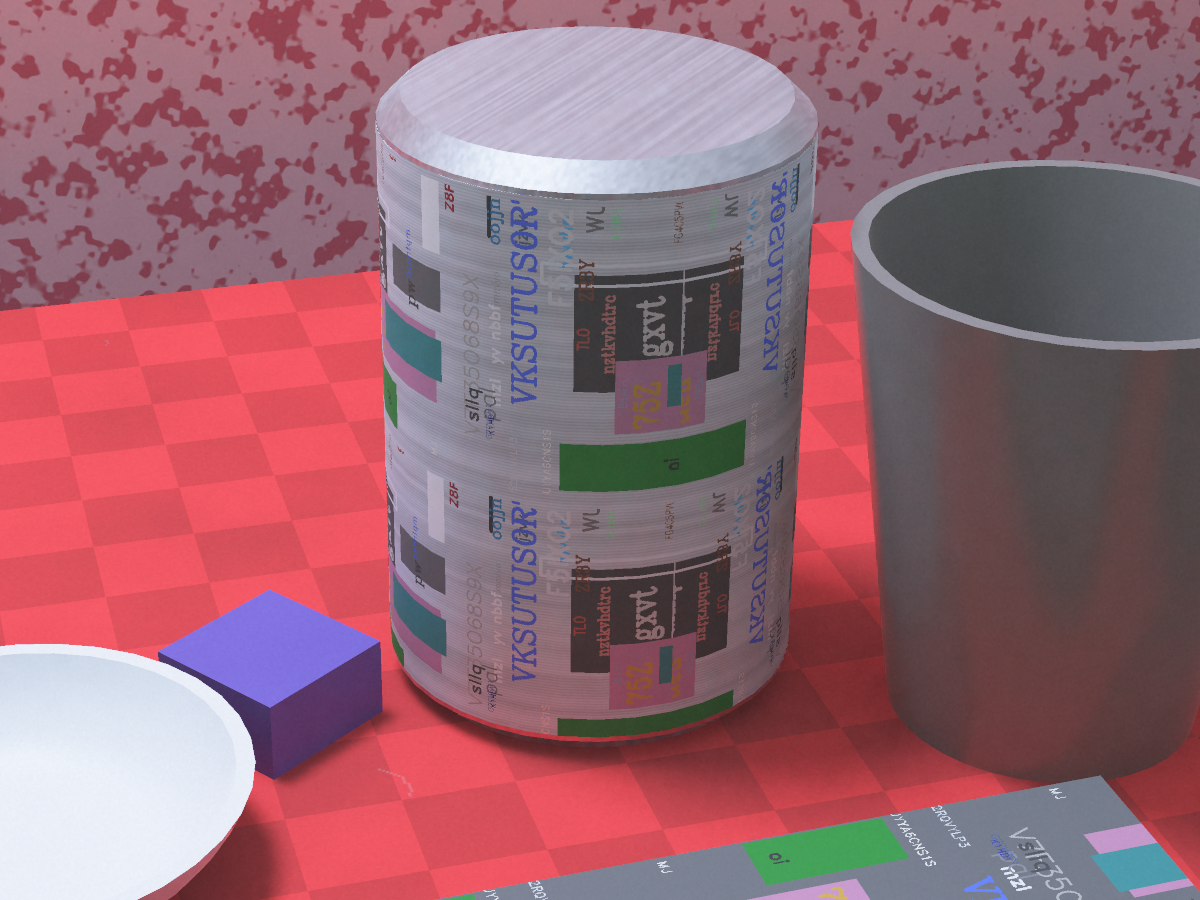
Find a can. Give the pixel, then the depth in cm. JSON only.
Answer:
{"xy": [593, 376], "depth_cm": 39.6}

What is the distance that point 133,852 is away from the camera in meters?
0.400

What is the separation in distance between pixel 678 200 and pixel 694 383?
0.033m

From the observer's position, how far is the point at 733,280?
1.300ft

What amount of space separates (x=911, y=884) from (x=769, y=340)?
9.8cm

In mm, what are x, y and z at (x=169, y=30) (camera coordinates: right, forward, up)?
(-115, 659, 112)

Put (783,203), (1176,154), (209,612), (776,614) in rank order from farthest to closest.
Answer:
(1176,154), (209,612), (776,614), (783,203)

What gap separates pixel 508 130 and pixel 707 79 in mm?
42

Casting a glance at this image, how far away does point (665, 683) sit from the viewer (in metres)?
0.426

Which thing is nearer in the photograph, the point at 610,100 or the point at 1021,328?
the point at 610,100

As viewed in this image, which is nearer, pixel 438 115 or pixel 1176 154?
pixel 438 115

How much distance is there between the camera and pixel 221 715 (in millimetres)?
409

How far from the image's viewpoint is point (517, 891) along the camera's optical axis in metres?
0.354

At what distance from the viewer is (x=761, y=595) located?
1.421 ft

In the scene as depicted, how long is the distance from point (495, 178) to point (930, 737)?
0.129 metres

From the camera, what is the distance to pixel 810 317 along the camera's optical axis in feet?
1.955

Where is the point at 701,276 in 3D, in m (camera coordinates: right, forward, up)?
(0.016, 0.392, 0.028)

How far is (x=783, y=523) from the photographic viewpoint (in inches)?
17.08
